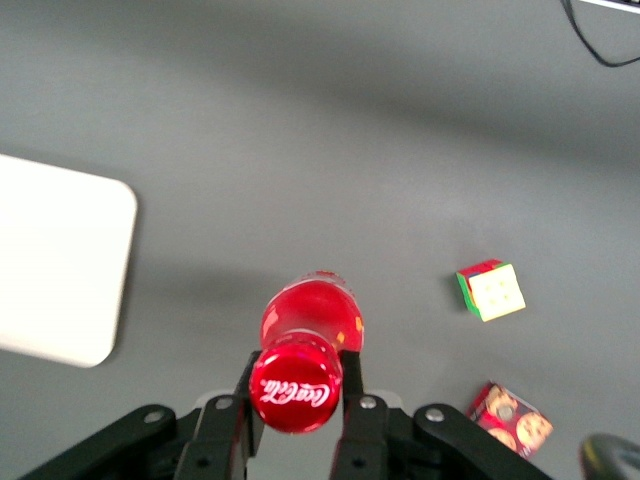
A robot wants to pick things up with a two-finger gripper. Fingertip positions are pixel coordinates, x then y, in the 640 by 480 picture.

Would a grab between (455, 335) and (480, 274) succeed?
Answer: No

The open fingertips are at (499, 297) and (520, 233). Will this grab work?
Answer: No

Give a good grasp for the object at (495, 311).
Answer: [[471, 316], [495, 255]]

